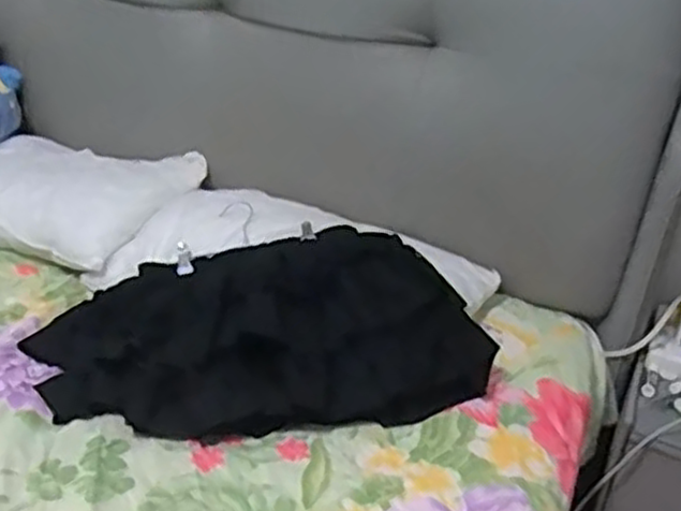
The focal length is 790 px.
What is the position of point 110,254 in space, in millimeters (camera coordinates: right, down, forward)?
(-330, -1, 1117)

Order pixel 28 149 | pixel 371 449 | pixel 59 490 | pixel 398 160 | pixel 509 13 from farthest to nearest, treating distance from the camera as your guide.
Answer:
pixel 28 149, pixel 398 160, pixel 509 13, pixel 371 449, pixel 59 490

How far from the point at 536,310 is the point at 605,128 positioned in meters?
0.28

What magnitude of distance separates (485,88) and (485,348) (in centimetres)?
38.6

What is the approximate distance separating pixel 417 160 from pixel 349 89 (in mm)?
160

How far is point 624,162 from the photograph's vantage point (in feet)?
3.60

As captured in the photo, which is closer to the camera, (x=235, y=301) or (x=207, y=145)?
(x=235, y=301)

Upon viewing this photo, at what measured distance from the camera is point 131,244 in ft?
3.69

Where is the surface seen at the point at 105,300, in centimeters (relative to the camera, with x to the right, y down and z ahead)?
(-31.6, 6.0, 104.5)

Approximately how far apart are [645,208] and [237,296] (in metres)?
0.58

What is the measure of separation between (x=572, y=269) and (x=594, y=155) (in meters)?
0.17

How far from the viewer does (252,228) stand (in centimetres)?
112.5

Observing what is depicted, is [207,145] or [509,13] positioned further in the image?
[207,145]

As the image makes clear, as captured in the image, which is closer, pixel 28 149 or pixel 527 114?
pixel 527 114

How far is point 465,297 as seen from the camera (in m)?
1.08

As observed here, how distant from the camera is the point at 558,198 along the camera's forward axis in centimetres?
113.8

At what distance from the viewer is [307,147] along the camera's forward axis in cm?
128.1

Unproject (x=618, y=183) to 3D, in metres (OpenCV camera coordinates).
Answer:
(0.382, -0.100, 1.106)

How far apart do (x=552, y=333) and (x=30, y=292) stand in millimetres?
750

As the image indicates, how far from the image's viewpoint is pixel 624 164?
1.10 metres

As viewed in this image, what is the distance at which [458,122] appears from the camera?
3.771ft

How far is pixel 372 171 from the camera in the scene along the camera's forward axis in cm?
123.5

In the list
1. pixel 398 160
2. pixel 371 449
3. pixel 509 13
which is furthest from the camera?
pixel 398 160
